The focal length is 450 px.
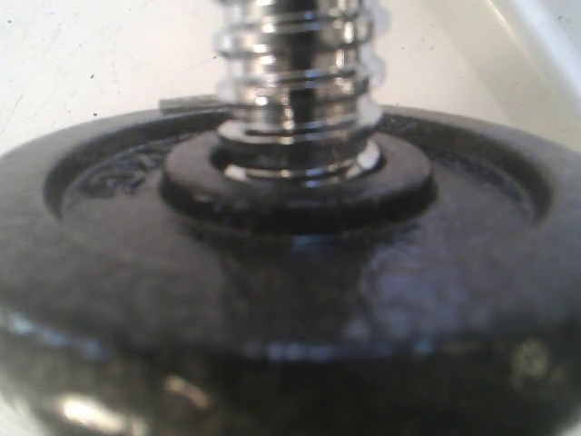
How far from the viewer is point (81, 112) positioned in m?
0.169

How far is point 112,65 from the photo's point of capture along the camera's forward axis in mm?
170

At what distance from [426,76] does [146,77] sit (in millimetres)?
108

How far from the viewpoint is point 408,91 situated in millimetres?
177

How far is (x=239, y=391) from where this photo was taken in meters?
0.053

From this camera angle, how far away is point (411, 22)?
0.577 ft

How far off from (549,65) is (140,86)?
6.23 inches

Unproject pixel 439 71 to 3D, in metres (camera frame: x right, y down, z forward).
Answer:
(0.059, -0.050, 0.177)

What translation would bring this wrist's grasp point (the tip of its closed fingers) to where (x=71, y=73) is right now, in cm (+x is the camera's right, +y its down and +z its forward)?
(-8.3, -7.9, 5.0)

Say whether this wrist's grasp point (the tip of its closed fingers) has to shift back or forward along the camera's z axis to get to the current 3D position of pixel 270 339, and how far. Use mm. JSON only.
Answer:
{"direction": "back", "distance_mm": 66}

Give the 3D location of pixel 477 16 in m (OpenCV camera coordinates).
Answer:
(0.073, -0.070, 0.174)

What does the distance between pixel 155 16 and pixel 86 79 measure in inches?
1.38

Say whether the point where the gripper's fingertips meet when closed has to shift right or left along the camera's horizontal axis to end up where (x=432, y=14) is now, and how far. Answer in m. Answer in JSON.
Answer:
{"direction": "right", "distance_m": 0.054}

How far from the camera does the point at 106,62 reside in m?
0.170

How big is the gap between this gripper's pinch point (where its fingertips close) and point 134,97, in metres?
0.103

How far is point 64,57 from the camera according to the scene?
169 mm

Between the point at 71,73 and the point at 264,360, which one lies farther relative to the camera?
the point at 71,73

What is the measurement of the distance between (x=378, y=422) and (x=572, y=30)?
7.14 inches

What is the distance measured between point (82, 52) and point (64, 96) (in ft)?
0.059

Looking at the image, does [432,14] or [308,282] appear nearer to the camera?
[308,282]

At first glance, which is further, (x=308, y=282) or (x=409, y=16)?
(x=409, y=16)

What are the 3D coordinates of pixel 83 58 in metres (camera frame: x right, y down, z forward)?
(-0.077, -0.052, 0.170)

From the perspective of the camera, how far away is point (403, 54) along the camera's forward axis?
0.177 meters

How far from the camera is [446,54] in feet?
0.580
